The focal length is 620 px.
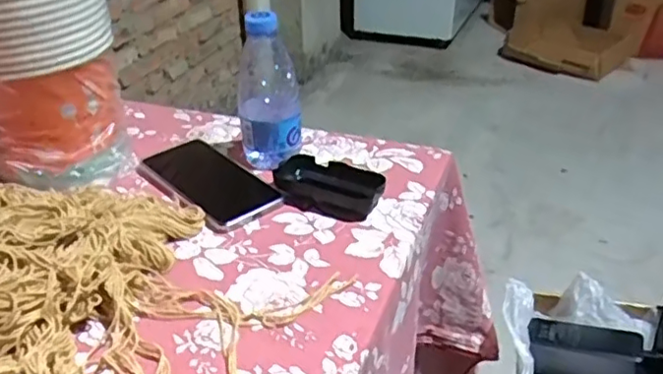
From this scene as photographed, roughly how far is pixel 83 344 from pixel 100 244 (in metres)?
0.079

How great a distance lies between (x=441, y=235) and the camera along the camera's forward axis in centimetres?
74.2

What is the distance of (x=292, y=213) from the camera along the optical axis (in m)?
0.606

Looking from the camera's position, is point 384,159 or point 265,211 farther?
point 384,159

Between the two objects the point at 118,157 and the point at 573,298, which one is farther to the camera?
the point at 573,298

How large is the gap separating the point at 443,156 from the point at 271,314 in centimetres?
30.4

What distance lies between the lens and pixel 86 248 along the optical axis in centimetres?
48.3

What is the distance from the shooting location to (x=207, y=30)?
2.423m

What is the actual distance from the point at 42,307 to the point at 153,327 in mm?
81

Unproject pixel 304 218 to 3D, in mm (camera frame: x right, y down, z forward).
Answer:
(-26, 30, 597)

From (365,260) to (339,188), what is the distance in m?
0.111

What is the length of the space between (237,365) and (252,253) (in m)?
0.129

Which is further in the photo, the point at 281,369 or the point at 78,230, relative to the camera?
the point at 78,230

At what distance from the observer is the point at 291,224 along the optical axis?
0.588m

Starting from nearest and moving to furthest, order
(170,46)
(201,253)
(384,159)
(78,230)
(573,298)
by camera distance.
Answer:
(78,230)
(201,253)
(384,159)
(573,298)
(170,46)

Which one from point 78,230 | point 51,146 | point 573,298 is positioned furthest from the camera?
point 573,298

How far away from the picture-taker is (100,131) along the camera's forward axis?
0.652 m

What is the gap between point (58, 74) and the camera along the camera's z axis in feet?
1.924

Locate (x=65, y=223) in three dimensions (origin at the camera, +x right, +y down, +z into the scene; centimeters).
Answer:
(-21.0, 2.9, 48.6)

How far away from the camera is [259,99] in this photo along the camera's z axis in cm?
66.2

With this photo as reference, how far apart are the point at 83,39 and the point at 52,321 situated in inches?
11.50

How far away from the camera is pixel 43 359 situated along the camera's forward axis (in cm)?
41.6

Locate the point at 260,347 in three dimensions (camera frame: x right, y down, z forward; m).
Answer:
(-0.053, 0.119, 0.455)
